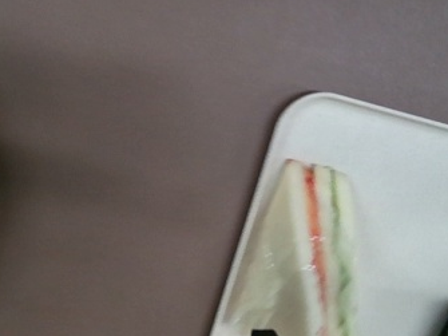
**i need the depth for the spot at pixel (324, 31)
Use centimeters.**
~38.2 centimeters

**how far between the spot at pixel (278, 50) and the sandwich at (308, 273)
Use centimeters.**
~16.9 centimeters

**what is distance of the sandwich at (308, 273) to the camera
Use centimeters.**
~40.3 centimeters

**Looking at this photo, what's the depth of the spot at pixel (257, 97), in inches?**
~15.3 inches

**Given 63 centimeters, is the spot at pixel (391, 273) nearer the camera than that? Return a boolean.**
True

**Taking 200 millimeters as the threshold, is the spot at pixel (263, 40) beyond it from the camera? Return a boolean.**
True

